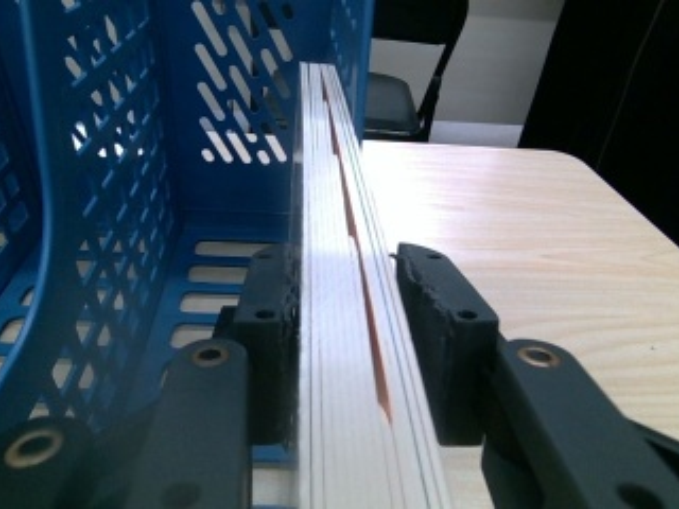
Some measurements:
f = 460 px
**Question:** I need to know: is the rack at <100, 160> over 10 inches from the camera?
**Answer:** nope

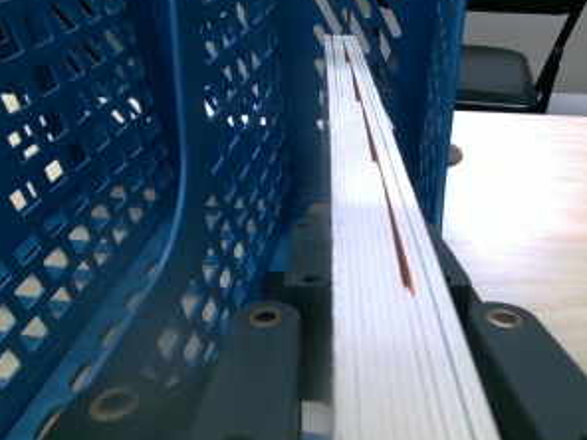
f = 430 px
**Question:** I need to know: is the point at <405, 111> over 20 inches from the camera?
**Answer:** nope

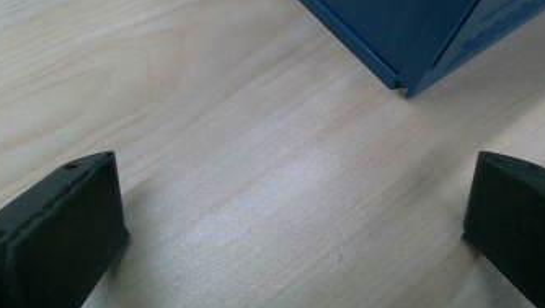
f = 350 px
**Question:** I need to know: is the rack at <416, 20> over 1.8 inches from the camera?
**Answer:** yep

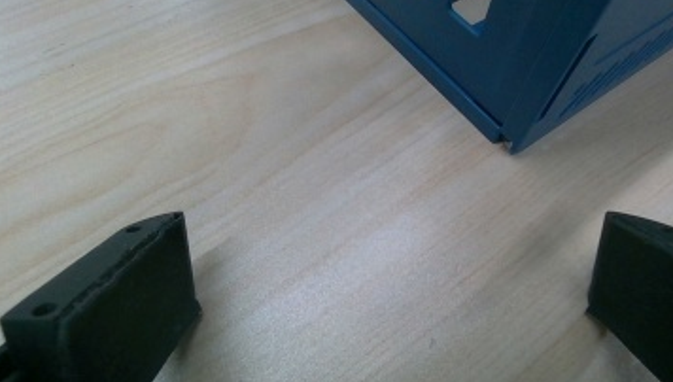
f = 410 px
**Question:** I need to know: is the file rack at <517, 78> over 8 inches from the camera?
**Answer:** nope

